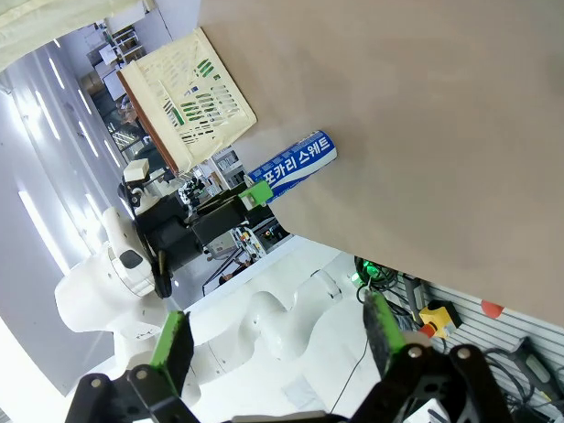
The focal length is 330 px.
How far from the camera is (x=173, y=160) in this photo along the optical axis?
63.3 cm

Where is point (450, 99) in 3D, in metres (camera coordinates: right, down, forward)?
(0.143, -0.096, 0.245)

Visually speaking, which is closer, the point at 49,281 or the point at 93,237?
the point at 49,281

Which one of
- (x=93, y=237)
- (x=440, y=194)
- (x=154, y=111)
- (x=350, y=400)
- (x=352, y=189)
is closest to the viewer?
(x=440, y=194)

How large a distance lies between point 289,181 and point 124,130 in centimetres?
684.8

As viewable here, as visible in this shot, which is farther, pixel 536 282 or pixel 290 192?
pixel 290 192

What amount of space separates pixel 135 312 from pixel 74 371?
99.58 inches

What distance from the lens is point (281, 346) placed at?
33.07 inches

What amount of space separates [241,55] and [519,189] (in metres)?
0.517

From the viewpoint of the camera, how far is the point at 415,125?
304 millimetres

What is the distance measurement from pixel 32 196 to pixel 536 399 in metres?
4.593

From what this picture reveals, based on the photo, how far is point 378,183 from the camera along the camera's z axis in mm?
431

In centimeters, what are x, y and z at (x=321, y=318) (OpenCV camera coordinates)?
(27.2, 72.5, 215.1)

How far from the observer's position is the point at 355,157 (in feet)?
1.459

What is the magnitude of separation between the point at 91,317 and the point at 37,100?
6325 millimetres

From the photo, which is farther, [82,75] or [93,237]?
[82,75]

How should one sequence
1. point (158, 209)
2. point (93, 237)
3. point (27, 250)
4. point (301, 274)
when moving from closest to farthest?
point (158, 209)
point (301, 274)
point (27, 250)
point (93, 237)

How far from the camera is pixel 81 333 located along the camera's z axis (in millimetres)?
2591

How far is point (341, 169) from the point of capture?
1.658 ft

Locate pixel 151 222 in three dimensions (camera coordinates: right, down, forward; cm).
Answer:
(-16.7, 1.4, 39.8)

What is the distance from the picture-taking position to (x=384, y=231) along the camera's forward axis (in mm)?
490

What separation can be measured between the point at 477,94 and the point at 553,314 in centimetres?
23.4

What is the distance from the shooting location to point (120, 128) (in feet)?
20.296
